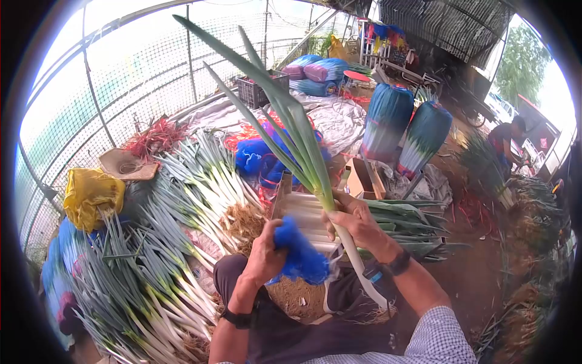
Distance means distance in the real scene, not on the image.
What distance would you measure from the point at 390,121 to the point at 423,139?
11.20 inches

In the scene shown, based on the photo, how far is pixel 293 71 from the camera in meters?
2.03

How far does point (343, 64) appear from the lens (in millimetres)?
2080

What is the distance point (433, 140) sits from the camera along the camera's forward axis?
106.9 cm

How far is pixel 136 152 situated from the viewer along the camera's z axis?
1.08m

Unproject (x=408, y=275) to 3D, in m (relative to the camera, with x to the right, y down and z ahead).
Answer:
(0.222, 0.179, 0.303)

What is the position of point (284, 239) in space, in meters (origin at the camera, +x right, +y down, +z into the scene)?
(-0.032, 0.107, 0.377)

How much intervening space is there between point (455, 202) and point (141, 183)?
8.596 feet

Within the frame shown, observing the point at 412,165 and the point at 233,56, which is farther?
the point at 412,165

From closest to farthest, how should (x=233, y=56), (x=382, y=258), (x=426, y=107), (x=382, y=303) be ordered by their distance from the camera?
1. (x=233, y=56)
2. (x=382, y=258)
3. (x=382, y=303)
4. (x=426, y=107)

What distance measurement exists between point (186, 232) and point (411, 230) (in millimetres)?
1161

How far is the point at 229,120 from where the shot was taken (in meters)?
1.62

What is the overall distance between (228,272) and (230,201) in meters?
0.55

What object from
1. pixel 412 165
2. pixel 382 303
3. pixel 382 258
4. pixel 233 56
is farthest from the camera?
pixel 412 165

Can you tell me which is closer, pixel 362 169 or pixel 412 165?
pixel 362 169

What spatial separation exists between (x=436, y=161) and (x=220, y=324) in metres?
2.28

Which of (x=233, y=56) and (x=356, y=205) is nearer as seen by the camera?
(x=233, y=56)

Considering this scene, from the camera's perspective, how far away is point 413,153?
48.51 inches

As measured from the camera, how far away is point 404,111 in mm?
1086

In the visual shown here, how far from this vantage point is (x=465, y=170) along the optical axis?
1.65 meters

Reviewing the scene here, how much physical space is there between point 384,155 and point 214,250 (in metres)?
1.38

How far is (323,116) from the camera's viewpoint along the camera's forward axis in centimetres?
180.1

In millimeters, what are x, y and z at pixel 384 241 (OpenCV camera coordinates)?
(161, 102, 318)
